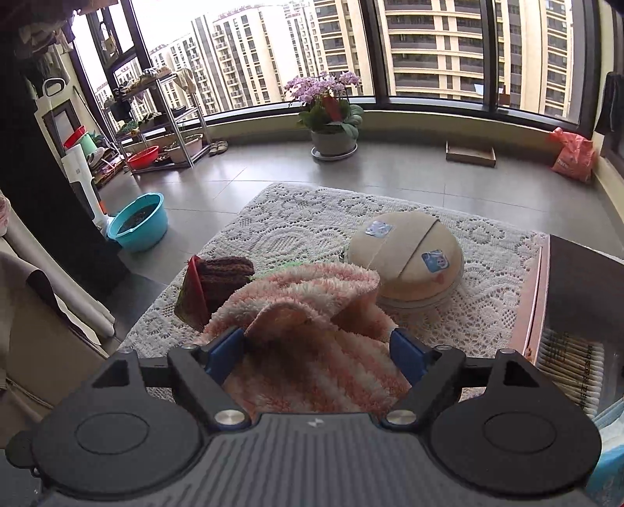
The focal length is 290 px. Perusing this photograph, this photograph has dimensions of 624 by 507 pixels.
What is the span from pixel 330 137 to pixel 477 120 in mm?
872

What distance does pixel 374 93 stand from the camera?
158.0 centimetres

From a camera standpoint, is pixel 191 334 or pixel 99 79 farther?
pixel 99 79

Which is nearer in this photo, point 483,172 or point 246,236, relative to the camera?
point 246,236

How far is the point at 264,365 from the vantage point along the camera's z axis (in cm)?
13.7

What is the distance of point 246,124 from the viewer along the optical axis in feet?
6.476

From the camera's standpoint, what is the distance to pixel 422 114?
1476mm

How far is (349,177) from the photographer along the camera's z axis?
4.725 ft

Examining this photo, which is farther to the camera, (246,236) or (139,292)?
(139,292)

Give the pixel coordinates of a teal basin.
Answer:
(139,222)

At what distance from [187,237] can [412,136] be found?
1.416 metres

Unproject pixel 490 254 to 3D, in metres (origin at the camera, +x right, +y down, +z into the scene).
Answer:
(0.175, -0.009, 0.253)

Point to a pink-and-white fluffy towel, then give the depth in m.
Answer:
[312, 289], 0.152 m

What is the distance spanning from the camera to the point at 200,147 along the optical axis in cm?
210.3

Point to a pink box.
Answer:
(566, 312)

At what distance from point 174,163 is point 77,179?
1040 millimetres

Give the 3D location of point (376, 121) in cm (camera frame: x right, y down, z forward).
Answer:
(38.3, -87.6, 163.2)

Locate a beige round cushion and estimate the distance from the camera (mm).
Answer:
[406,265], 220 mm

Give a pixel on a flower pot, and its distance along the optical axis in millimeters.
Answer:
[332, 137], 1497 millimeters

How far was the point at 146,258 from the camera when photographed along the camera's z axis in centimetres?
132.2

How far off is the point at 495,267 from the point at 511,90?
1698 millimetres

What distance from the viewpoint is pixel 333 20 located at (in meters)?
1.311
